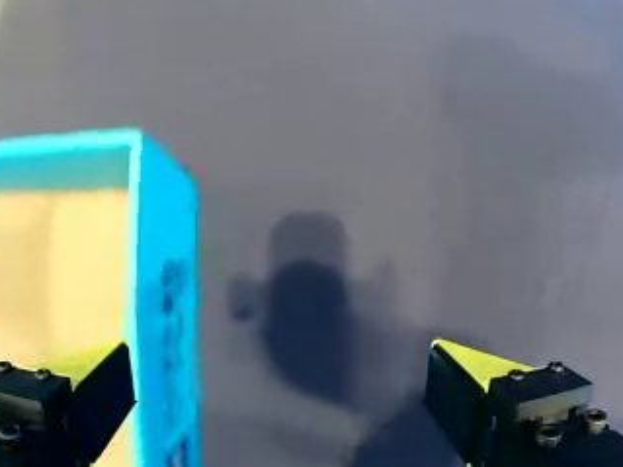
[request] How far away from the viewer does the spot at x=284, y=313 sit (millimeters)? Just the number.
[reply] 375
[request] the spot at x=166, y=366 vs the spot at x=325, y=127, which is further away
[reply] spot at x=325, y=127
[request] Camera distance of the spot at x=565, y=73 (millimeters)? Just the number.
[reply] 403
